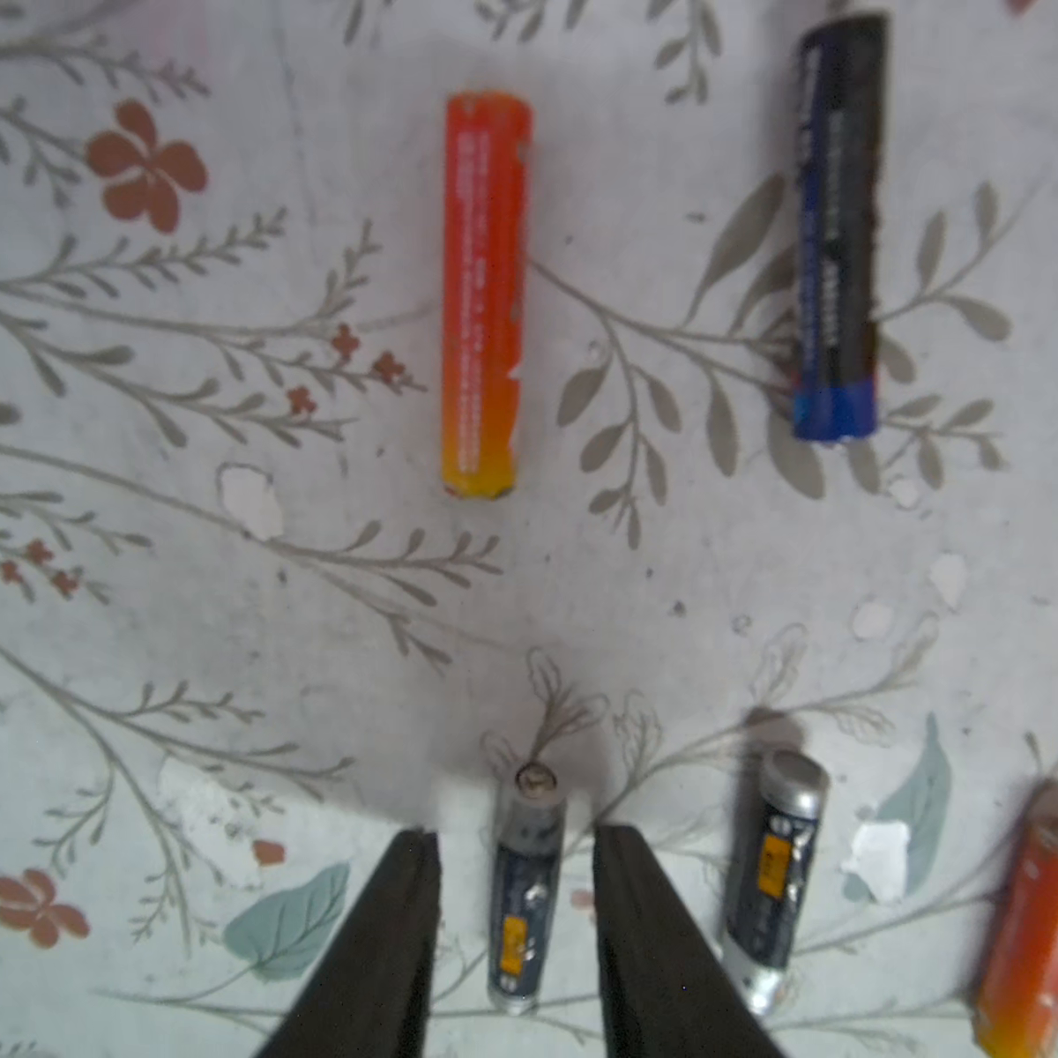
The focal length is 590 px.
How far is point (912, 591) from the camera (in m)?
0.085
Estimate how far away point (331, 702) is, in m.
0.097
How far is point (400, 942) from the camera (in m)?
0.073
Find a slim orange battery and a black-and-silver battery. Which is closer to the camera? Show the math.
Slim orange battery: at (493, 192), depth ≈ 6.8 cm
Black-and-silver battery: at (533, 799), depth ≈ 9.6 cm
Compare the depths: 6.8 < 9.6
Answer: slim orange battery
